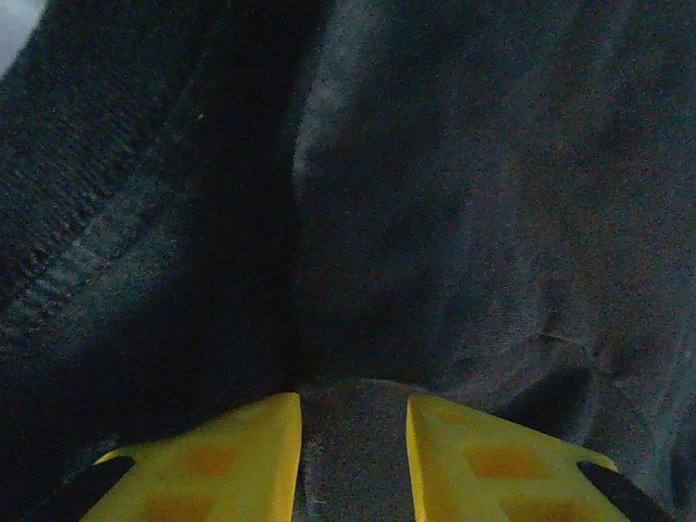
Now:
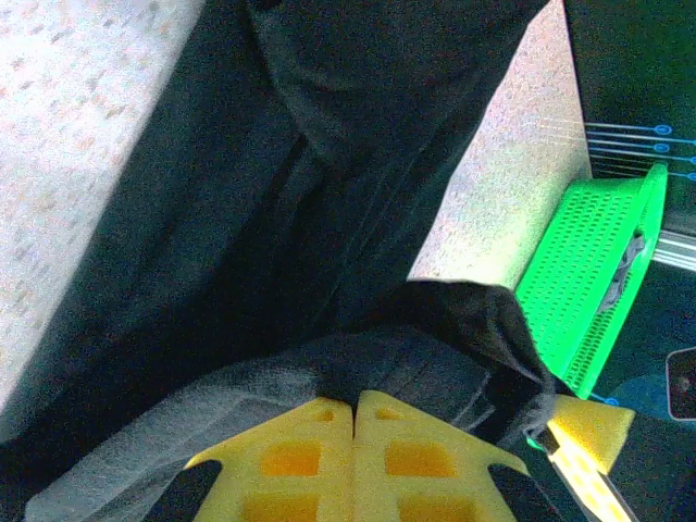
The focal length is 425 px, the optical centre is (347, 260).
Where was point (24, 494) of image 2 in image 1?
out of view
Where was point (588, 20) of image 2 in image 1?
out of view
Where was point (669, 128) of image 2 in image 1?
out of view
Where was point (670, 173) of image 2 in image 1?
out of view
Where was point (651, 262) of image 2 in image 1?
out of view
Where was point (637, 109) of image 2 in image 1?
out of view
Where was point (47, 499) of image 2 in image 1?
out of view
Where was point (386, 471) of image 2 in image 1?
on the gripper
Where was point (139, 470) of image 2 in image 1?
out of view
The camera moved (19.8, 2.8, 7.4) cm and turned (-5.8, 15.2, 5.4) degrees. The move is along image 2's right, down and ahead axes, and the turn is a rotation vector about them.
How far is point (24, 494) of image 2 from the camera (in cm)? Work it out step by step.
Match in image 1: out of view, so can't triangulate
Estimated depth ~ 16.9 cm
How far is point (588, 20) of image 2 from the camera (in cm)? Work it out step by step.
Match in image 1: out of view, so can't triangulate
Estimated depth ~ 40.4 cm
